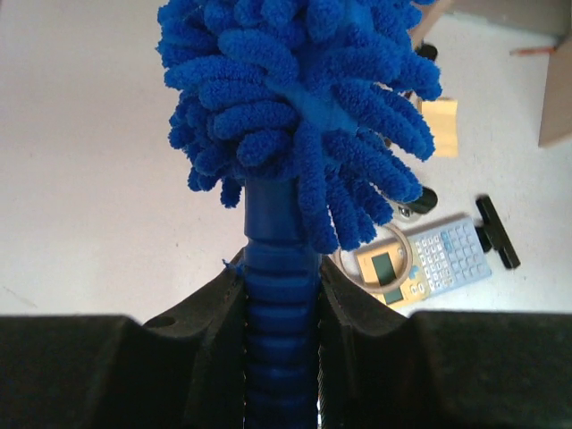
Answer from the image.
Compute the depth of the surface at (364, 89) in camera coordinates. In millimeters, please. 87 millimeters
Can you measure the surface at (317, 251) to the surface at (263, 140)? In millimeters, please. 34 millimeters
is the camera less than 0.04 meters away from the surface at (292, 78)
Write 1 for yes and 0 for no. 0
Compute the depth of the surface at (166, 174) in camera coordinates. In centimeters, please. 42.8 centimeters
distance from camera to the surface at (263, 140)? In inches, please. 3.4 inches
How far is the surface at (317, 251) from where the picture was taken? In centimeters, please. 9.7 centimeters
